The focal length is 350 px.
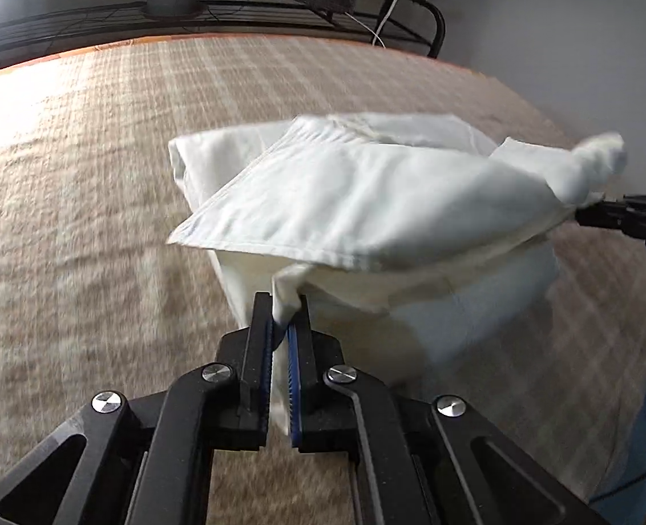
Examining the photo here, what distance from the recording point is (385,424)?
0.227 feet

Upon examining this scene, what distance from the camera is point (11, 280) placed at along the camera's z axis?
148 mm

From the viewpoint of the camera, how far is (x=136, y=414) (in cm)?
6.8

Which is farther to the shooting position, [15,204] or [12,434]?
[15,204]

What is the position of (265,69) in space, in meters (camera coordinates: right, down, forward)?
(-0.067, -0.237, 0.385)

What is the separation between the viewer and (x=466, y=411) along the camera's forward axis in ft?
0.237

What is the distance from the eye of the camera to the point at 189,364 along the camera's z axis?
15.9cm

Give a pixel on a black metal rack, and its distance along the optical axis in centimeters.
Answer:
(186,20), 68.6 centimeters

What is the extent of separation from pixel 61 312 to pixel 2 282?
0.163 feet

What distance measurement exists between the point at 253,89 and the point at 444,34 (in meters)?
1.011

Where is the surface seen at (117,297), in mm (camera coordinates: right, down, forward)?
(-111, 22, 169)

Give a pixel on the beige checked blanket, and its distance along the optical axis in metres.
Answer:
(21, 209), 0.178 metres

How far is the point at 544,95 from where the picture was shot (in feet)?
3.396

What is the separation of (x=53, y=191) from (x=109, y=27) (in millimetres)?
716

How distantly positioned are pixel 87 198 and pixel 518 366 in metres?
0.318

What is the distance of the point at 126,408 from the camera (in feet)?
0.213

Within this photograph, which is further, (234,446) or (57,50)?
(57,50)

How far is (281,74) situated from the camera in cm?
38.6

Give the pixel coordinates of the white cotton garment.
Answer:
(370, 197)

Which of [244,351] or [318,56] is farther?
[318,56]
